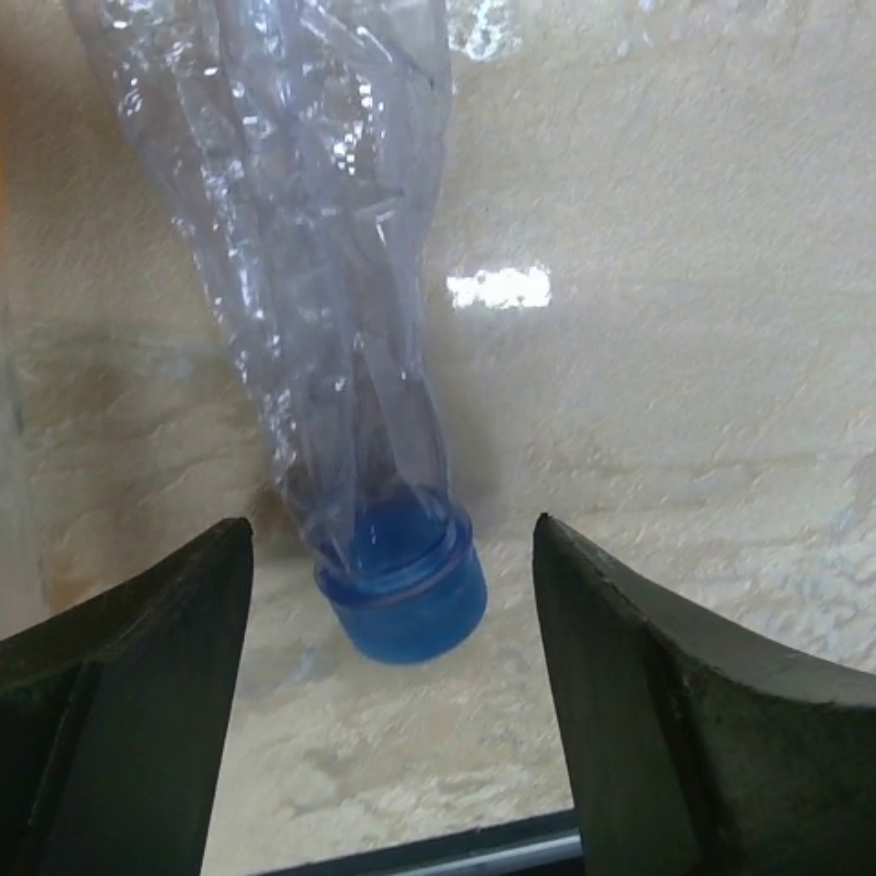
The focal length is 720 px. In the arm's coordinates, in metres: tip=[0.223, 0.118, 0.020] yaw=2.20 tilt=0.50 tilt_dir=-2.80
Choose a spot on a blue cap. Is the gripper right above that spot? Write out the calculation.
Blue cap: at (406, 588)
Going straight down, the gripper lands at: (391, 535)
Offset right in the picture ≈ 0.001 m
Offset up in the picture ≈ -0.006 m
Picture right, in the arm's axes = (cos(yaw), sin(yaw)) = (cos(2.20), sin(2.20)) = (-0.589, 0.808)
Picture up, in the arm's axes = (-sin(yaw), cos(yaw)) = (-0.808, -0.589)
Move = offset right · picture right + offset up · picture up = 0.001 · (-0.589, 0.808) + (-0.006) · (-0.808, -0.589) = (0.004, 0.004) m
Target = tip + move = (0.223, 0.118) + (0.004, 0.004) = (0.227, 0.122) m
Length of the move = √(0.004² + 0.004²) = 0.006 m
Lined up (within 0.02 m)? 0.006 < 0.02, so yes
